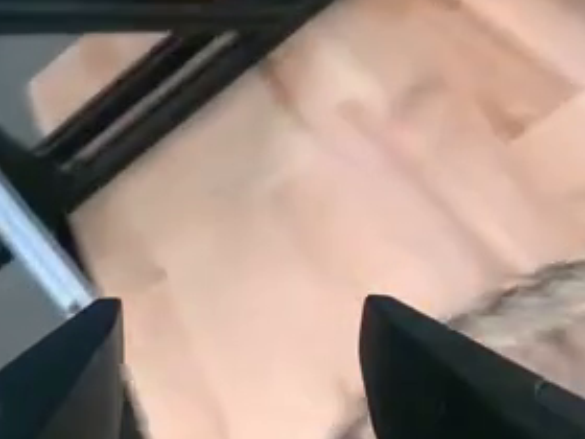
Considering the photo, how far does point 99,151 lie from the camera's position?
51.9 centimetres

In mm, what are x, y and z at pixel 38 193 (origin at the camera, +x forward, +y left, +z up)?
(498, 194, 20)

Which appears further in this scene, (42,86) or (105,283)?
(42,86)

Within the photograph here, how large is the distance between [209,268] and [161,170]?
102mm

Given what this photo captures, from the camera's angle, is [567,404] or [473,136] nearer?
[567,404]

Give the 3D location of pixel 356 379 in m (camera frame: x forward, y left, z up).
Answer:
(0.368, -0.032, -0.084)

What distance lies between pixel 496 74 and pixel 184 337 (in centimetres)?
24.5

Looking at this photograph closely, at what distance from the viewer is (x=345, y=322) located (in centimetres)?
38.6

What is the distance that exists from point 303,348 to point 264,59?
227mm

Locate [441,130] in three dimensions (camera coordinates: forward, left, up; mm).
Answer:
(416, -85, 52)

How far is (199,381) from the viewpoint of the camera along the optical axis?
0.409m

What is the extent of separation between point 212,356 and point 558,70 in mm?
256

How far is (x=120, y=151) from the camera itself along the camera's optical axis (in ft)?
1.686

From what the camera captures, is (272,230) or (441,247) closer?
(441,247)

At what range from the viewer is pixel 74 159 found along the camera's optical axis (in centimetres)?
52.7

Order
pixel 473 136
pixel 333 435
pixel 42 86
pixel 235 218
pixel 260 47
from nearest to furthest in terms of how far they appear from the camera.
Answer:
pixel 333 435 → pixel 473 136 → pixel 235 218 → pixel 260 47 → pixel 42 86

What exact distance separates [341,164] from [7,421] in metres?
0.381

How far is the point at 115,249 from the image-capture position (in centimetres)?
48.8

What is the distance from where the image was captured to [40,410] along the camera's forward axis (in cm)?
6.5

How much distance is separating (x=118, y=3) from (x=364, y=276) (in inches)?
9.21

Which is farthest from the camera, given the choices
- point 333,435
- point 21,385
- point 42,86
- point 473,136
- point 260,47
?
point 42,86

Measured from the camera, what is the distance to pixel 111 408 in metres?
0.092

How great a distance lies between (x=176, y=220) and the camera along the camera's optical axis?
1.556 feet
